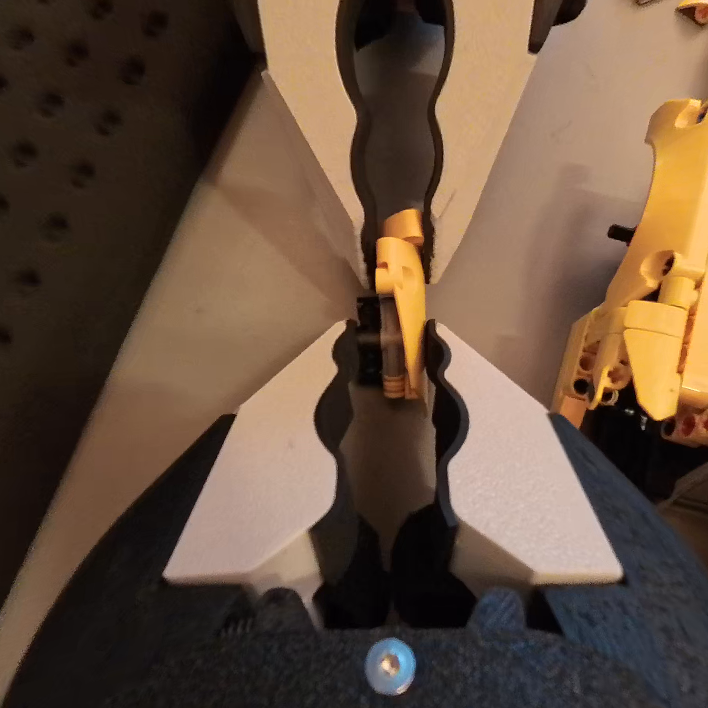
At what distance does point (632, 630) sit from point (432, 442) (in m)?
0.099

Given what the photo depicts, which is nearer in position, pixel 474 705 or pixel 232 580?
pixel 474 705

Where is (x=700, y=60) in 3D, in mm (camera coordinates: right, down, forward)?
(144, -120, 166)

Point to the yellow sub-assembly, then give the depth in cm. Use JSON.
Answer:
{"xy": [401, 300], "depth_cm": 12.5}

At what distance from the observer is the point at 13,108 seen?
17.5 centimetres

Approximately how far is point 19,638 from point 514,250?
222 mm

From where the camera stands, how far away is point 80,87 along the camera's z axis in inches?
6.85

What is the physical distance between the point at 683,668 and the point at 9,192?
22.3 centimetres

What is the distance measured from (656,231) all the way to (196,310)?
0.514 ft

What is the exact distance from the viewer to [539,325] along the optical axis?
0.501 feet

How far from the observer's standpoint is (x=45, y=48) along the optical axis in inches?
7.06

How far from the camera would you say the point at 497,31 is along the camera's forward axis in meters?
0.101

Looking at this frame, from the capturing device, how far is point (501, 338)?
0.154 m

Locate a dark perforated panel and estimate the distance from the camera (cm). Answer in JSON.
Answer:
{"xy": [29, 196], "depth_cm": 16.7}

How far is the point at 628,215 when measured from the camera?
0.157 m

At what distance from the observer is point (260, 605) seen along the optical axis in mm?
64

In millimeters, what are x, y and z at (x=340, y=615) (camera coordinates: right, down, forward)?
(-3, 89, 140)
